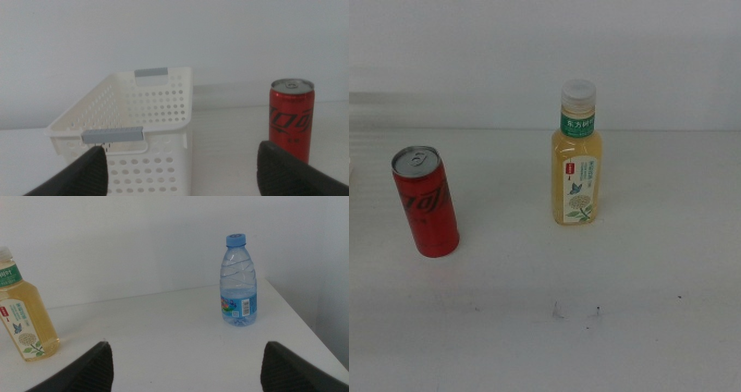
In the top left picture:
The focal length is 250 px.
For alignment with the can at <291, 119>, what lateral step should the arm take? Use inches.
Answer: right: 5.7in
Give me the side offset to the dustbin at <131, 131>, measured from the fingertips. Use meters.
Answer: left: 0.054m
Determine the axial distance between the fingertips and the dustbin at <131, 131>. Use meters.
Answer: ~0.153m
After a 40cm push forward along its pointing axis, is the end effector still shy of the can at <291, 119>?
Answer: no
